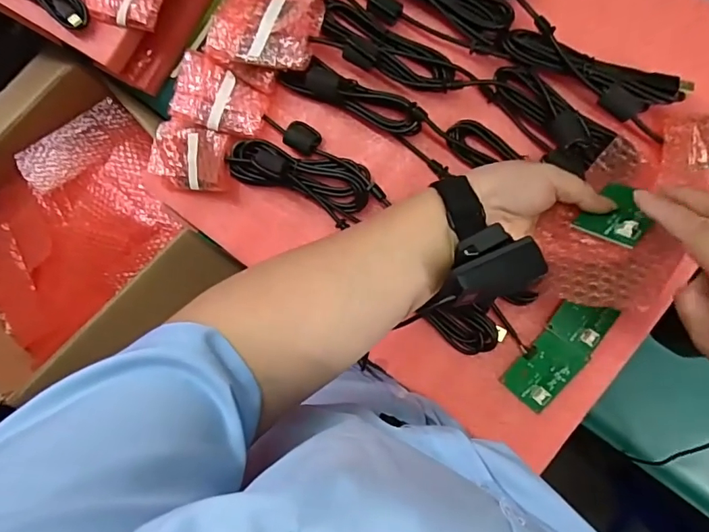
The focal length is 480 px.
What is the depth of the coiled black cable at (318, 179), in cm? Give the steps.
Opposite edges: (245, 140), (384, 205)
Real size ≈ 14.8 cm
Size in pixels = √((384 − 245)² + (205 − 140)²) = 153 px
Distance from the camera = focal length × real size ÷ size in pixels = 480 × 14.8 ÷ 153 = 46.4 cm
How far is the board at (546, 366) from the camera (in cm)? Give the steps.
Opposite edges: (569, 342), (517, 398)
Real size ≈ 6.9 cm
Size in pixels = √((569 − 517)² + (398 − 342)²) = 76 px
Distance from the camera = focal length × real size ÷ size in pixels = 480 × 6.9 ÷ 76 = 43.6 cm
